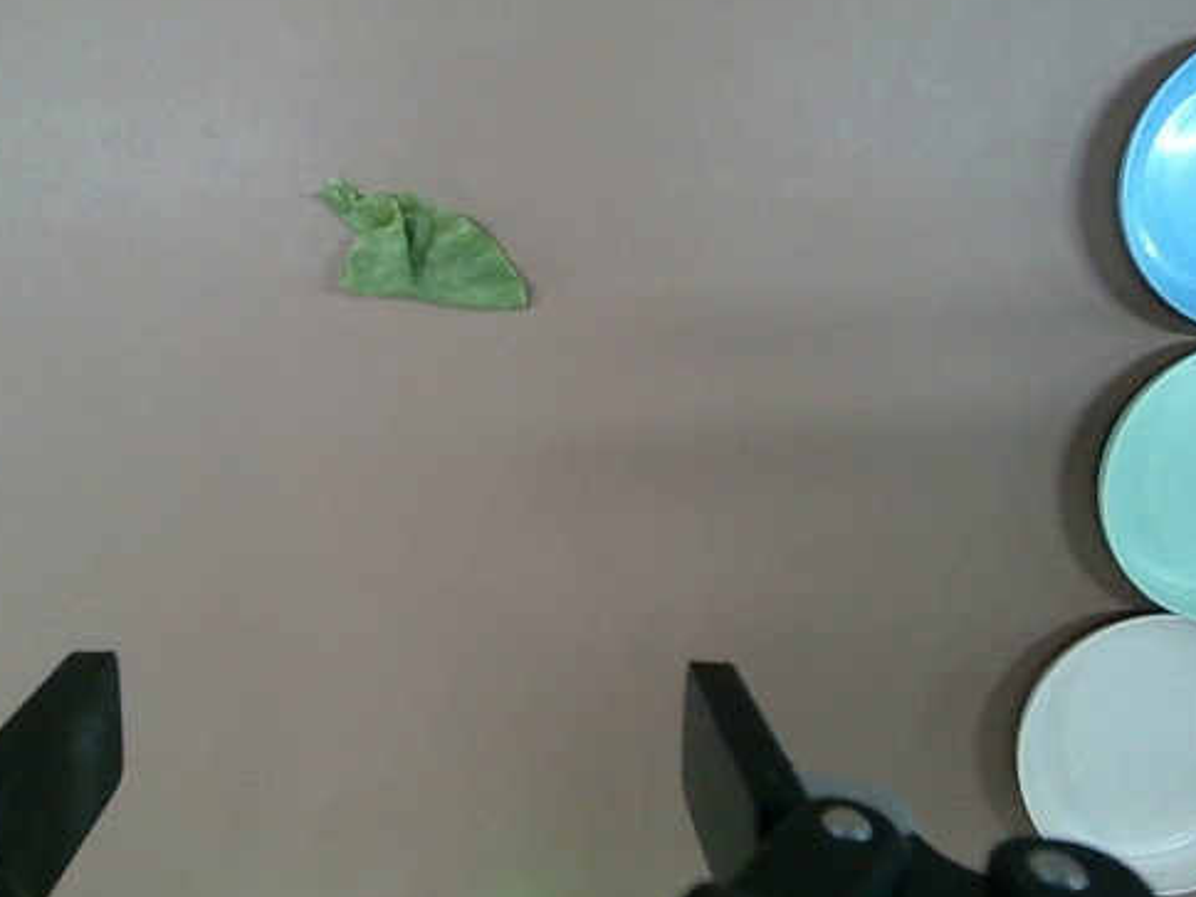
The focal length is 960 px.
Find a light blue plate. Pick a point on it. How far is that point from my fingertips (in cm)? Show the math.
Where the fingertips would meet: pixel (404, 708), depth ≈ 16.4 cm
Light blue plate: pixel (1184, 169), depth ≈ 61.5 cm
Forward = object depth - fingertip depth = 61.5 - 16.4 = 45.1 cm
Right of the fingertips ≈ 47.7 cm
Down from the fingertips ≈ -17.7 cm
Distance = √(forward² + right² + down²) = √(45.1² + 47.7² + (-17.7)²) = 68.0 cm
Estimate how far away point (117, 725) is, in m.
0.152
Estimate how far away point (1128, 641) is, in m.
0.660
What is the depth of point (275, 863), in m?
0.682
